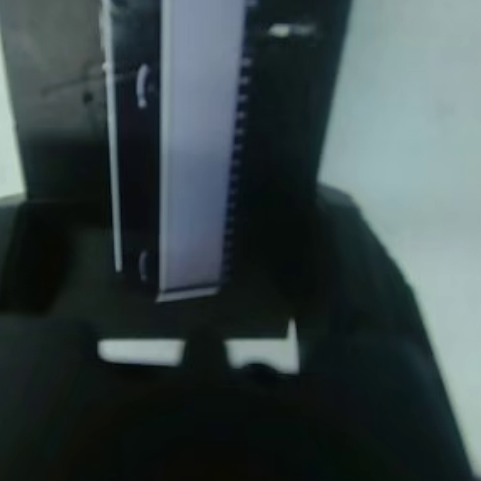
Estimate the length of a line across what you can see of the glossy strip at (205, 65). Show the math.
True size ≈ 1.3 cm
Edge pixels: (159, 65), (241, 66)
Size in pixels = √((241 - 159)² + (66 - 65)²) = 82 px
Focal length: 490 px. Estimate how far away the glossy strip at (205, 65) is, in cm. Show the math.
Depth = focal length × true size / size in pixels = 490 × 1.3 / 82 = 7.8 cm
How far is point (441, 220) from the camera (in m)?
0.152
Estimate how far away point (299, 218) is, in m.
0.095
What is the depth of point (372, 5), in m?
0.135
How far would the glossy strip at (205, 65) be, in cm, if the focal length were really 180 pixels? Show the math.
Depth = focal length × true size / size in pixels = 180 × 1.3 / 82 = 2.9 cm
